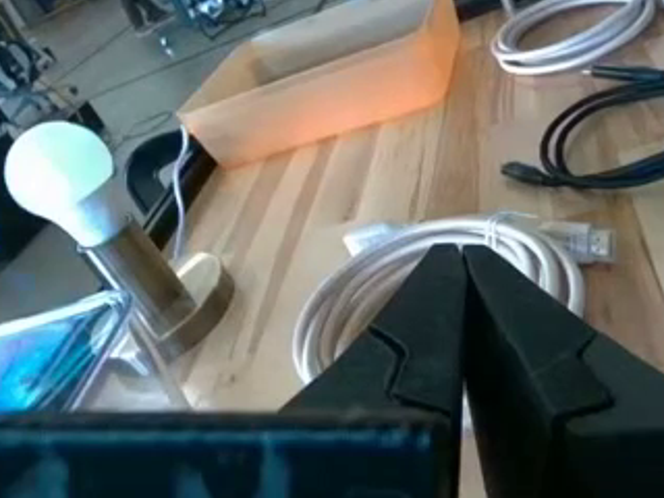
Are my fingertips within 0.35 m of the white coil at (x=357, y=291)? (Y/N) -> Y
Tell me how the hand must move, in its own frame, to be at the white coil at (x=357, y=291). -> left: 0.038 m / down: 0.136 m / forward: 0.234 m
